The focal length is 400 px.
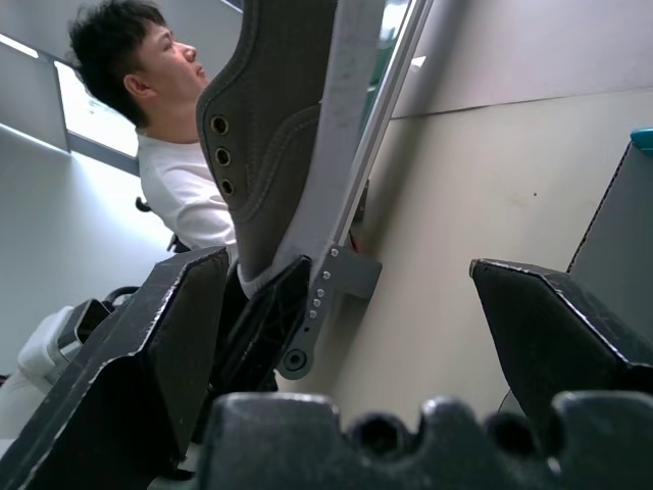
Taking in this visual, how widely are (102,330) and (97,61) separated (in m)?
0.983

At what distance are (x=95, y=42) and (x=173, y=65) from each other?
6.37 inches

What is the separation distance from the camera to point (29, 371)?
0.294 m

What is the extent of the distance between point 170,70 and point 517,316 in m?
0.943

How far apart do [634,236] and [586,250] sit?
1.5 cm

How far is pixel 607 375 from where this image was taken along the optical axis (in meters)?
0.060

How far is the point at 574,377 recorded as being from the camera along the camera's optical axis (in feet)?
0.217

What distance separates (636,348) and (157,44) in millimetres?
983

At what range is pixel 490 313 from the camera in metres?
0.097

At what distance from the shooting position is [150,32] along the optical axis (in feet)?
2.771

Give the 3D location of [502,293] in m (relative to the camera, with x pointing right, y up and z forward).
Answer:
(0.041, -0.011, 0.090)

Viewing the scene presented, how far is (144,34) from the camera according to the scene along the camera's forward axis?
2.757 feet

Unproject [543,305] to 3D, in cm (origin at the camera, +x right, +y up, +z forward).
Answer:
(4.1, -1.1, 7.5)

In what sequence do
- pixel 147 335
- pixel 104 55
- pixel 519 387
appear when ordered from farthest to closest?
pixel 104 55
pixel 519 387
pixel 147 335

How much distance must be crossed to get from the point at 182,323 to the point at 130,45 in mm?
955

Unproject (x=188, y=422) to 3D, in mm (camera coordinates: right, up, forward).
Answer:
(-24, -32, 72)

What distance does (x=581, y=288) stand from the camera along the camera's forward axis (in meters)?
0.074

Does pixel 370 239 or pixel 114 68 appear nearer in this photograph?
pixel 370 239

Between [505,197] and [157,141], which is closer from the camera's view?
[505,197]

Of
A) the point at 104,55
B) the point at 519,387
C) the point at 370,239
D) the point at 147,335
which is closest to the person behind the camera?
the point at 147,335

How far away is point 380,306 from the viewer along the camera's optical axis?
0.338 meters

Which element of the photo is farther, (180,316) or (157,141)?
(157,141)

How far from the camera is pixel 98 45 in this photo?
836 mm
